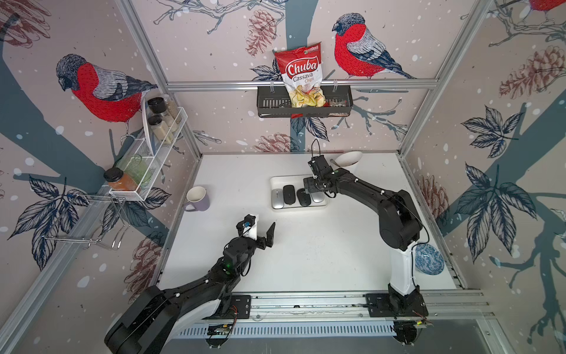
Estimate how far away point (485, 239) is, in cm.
75.8
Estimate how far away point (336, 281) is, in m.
0.810
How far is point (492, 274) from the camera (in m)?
0.734
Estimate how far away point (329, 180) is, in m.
0.704
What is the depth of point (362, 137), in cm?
122.6
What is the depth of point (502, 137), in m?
0.686
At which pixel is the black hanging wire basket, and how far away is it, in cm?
(273, 101), 95.0 cm
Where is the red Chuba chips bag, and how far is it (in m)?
(305, 90), 0.867 m
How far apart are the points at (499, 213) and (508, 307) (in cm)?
29.7
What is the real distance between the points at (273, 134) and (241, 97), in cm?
26.9
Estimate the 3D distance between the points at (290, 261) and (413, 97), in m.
0.954
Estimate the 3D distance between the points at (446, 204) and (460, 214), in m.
0.081
